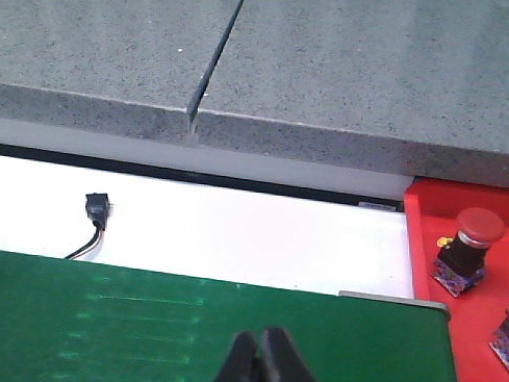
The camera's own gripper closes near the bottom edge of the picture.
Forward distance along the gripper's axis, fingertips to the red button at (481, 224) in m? Something like 0.291 m.
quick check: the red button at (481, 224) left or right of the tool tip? It's right for the red button at (481, 224).
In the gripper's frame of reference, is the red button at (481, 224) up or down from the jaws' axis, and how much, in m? Move 0.069 m down.
